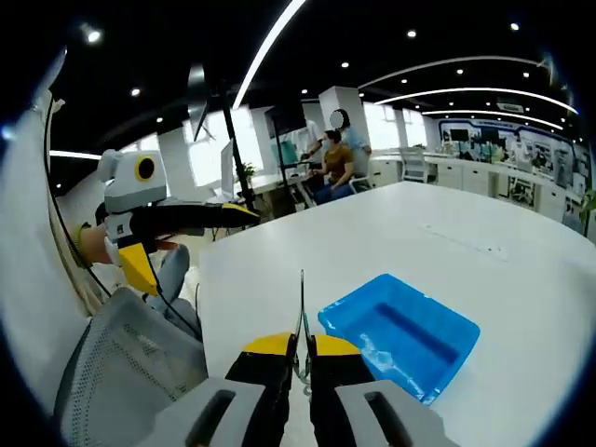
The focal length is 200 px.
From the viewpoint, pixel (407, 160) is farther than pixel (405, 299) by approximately 223.4 cm.
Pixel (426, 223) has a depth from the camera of 48.8 cm.
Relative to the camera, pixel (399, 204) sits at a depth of 67.7 cm.
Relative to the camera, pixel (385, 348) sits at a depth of 20.1 cm.
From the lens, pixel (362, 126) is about 357.1 cm away.
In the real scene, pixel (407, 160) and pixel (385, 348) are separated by 300.5 cm, point to point.
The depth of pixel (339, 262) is 41.1 cm.
